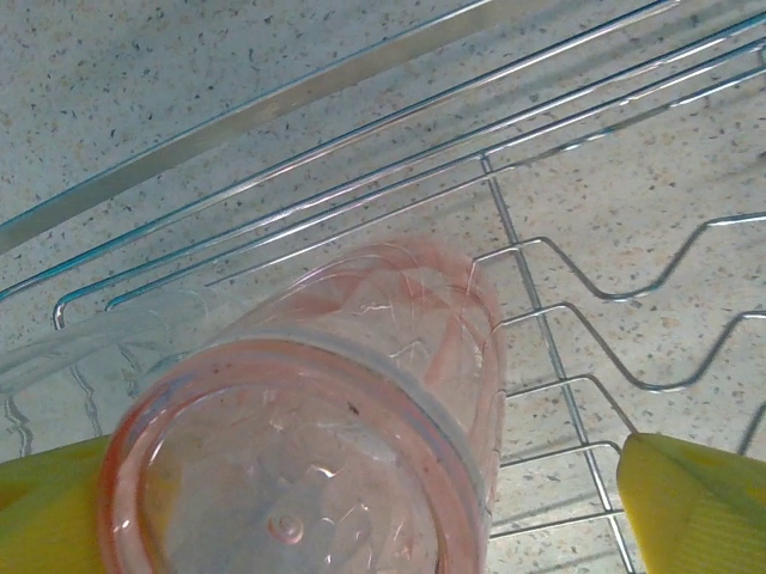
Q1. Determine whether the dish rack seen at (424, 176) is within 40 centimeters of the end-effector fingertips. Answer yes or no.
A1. Yes.

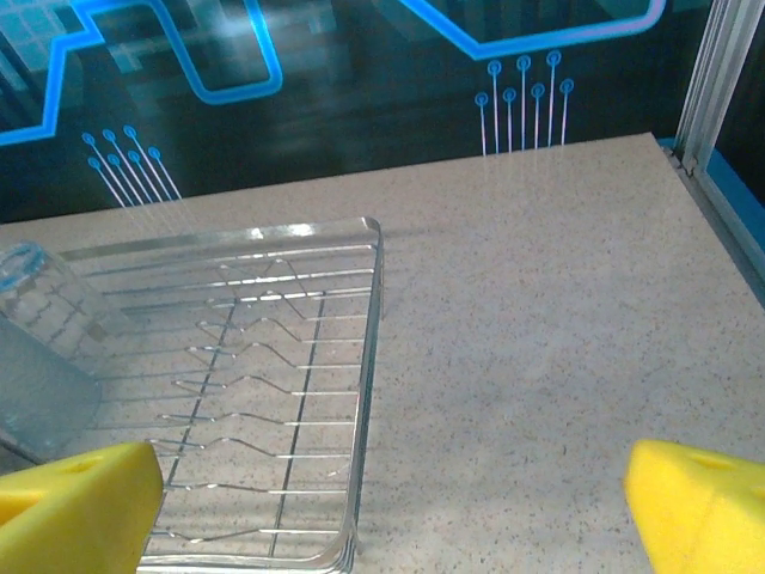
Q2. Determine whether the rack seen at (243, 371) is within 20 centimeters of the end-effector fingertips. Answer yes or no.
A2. No.

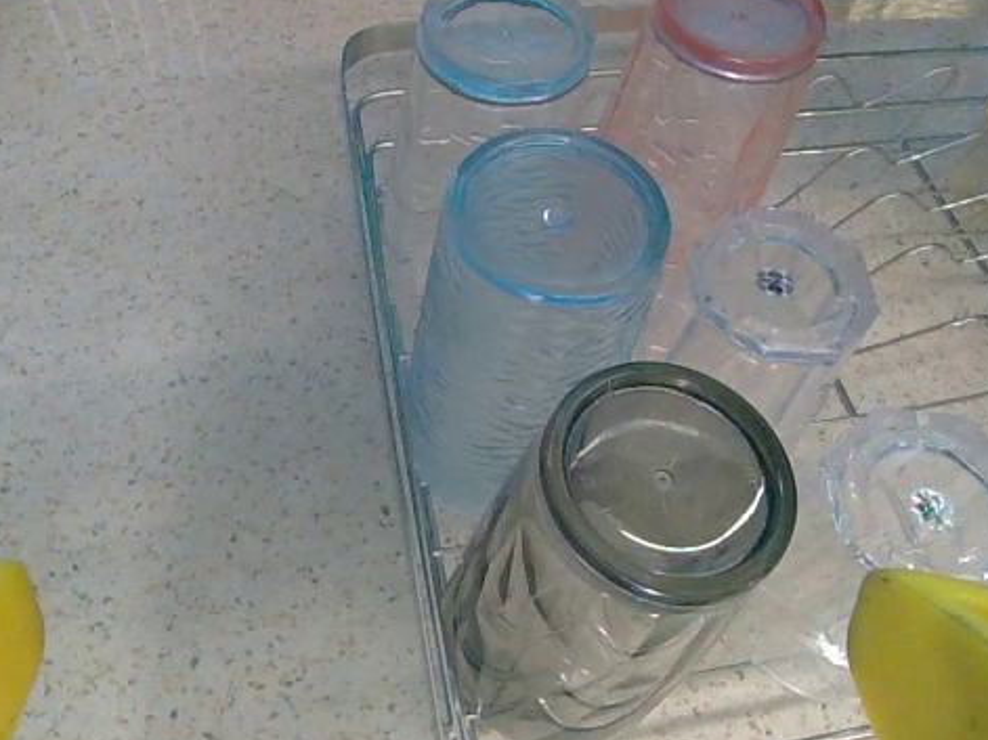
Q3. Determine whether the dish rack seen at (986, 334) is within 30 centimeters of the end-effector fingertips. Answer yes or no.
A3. No.

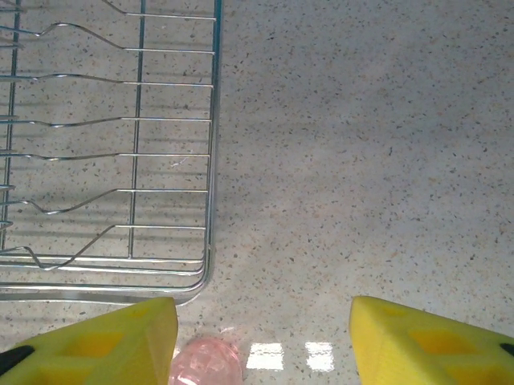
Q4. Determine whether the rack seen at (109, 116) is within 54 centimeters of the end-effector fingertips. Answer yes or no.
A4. Yes.

